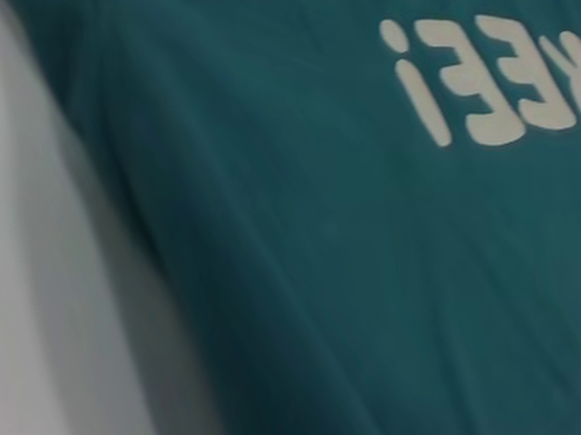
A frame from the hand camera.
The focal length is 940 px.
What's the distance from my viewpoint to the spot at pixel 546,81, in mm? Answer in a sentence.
Relative to the camera, the spot at pixel 546,81 sits at a depth of 384 millimetres.
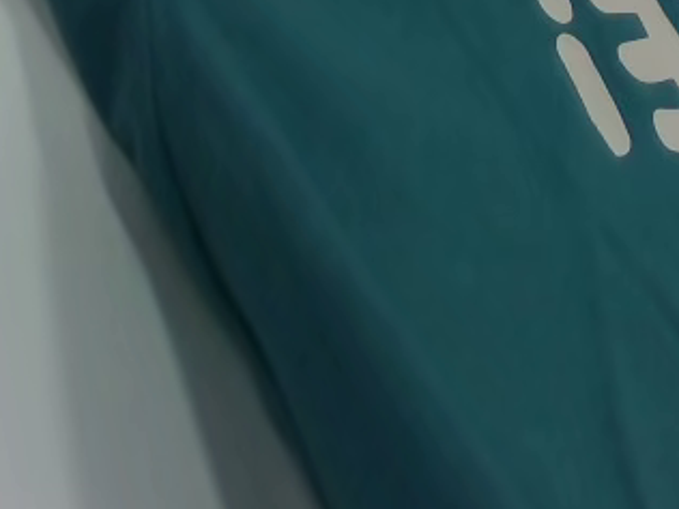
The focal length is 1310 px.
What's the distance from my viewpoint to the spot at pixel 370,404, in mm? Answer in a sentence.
Relative to the camera, the spot at pixel 370,404 sits at a depth of 218 millimetres.
